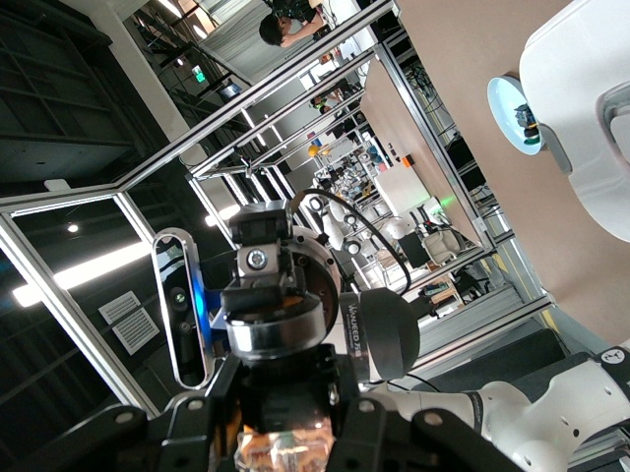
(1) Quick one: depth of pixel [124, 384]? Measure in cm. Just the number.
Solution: 95.9
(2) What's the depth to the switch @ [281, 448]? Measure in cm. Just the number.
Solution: 13.2
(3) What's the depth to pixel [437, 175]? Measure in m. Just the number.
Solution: 2.204
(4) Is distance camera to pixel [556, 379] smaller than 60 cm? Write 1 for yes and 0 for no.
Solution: 0
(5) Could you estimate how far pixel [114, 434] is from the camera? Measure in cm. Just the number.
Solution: 10.2
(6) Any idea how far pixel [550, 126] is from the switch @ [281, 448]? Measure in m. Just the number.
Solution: 0.430
